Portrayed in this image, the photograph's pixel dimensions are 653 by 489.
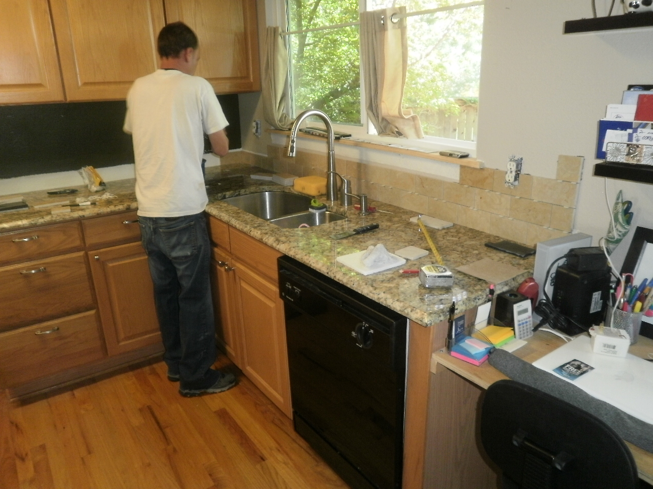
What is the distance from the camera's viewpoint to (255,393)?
245 cm

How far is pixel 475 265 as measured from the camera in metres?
1.60

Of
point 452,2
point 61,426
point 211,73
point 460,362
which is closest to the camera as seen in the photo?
point 460,362

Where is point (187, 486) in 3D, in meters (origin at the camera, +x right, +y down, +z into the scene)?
(-0.54, 0.94, 1.92)

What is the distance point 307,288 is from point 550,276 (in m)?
0.77

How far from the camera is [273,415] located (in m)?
2.29

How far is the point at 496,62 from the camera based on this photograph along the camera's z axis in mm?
1746

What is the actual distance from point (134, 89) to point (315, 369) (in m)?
1.39

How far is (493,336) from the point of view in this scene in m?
1.37

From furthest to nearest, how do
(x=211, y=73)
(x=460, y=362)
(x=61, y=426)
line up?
(x=211, y=73) > (x=61, y=426) > (x=460, y=362)

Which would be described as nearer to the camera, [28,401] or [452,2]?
[452,2]

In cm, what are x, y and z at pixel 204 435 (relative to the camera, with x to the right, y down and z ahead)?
(-54, 84, 218)

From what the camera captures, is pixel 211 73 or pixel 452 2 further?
pixel 211 73

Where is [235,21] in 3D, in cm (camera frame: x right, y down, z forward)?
(-51, -126, 280)

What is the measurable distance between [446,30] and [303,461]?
1827mm

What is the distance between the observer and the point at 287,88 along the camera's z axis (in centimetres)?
290

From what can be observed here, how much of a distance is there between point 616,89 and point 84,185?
2620mm

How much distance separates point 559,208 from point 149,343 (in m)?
2.15

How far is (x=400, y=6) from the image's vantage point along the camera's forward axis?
6.70 feet

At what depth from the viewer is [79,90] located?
7.98ft

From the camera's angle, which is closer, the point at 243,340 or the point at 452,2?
the point at 452,2

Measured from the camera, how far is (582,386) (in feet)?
3.72

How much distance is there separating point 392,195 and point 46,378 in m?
1.94
